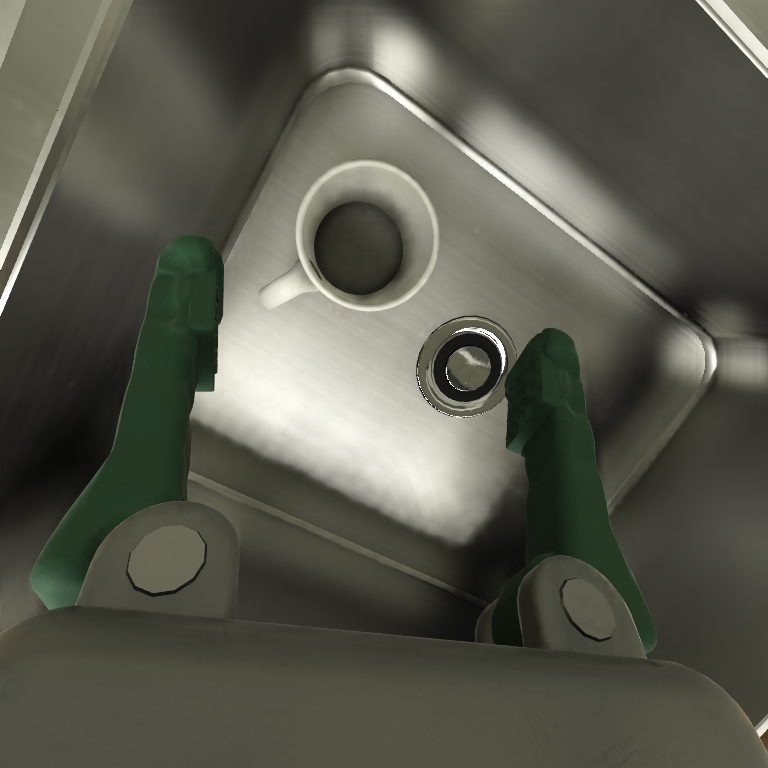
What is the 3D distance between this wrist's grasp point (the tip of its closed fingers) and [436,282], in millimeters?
202

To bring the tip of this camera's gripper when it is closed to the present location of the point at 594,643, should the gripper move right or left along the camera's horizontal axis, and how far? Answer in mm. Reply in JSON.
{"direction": "right", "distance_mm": 33}

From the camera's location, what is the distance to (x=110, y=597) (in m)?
0.05

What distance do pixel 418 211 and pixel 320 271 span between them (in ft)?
0.32

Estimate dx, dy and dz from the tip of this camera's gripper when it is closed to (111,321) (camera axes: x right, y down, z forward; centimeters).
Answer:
(-14.2, -1.1, 7.2)

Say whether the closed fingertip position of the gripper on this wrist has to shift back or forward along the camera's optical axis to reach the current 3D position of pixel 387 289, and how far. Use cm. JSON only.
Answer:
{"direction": "forward", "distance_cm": 15.3}

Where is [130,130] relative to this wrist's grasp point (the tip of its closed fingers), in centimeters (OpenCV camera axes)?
(-9.4, -7.4, 1.3)

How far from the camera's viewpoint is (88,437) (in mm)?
255

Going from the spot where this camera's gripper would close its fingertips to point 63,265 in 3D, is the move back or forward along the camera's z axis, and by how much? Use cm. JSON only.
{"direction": "forward", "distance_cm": 1.9}

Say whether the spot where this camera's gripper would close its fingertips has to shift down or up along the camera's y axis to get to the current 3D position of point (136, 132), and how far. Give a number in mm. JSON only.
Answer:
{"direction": "up", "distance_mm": 75}

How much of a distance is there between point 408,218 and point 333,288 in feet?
0.22

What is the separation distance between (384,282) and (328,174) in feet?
0.37

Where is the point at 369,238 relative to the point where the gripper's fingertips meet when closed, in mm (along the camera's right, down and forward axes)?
(-10, -90, 166)

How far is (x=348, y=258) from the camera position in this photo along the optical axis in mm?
302

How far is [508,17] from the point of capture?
185 millimetres

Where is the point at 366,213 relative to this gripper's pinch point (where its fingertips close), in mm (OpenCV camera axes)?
(-12, -107, 161)

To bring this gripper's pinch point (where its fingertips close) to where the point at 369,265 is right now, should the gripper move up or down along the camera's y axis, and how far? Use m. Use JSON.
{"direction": "up", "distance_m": 0.071}

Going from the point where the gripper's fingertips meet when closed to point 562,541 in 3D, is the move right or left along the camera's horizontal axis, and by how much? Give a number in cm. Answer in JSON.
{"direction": "right", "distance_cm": 3.7}

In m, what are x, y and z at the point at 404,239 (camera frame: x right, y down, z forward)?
(0.015, -0.108, 0.295)

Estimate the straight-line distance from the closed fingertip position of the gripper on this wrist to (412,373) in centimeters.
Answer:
20.7
